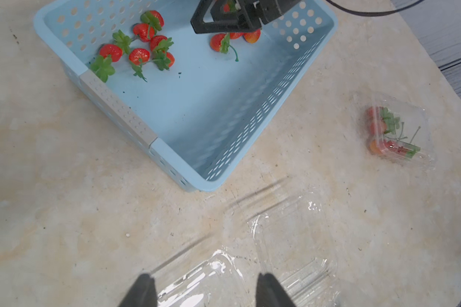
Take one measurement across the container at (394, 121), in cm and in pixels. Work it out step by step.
Actual size ≈ 11.5 cm
Opposite edges: (362, 118), (432, 143)
Size in pixels = √((432 - 362)² + (143 - 118)²) = 74 px
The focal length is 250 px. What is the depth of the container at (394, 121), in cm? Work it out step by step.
Depth = focal length · actual size / size in pixels = 250 · 11.5 / 74 = 38.9 cm
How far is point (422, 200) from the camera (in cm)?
38.9
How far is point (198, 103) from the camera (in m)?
0.319
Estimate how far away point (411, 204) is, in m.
0.379
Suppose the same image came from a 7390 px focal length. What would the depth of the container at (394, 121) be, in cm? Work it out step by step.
Depth = focal length · actual size / size in pixels = 7390 · 11.5 / 74 = 1148.4 cm
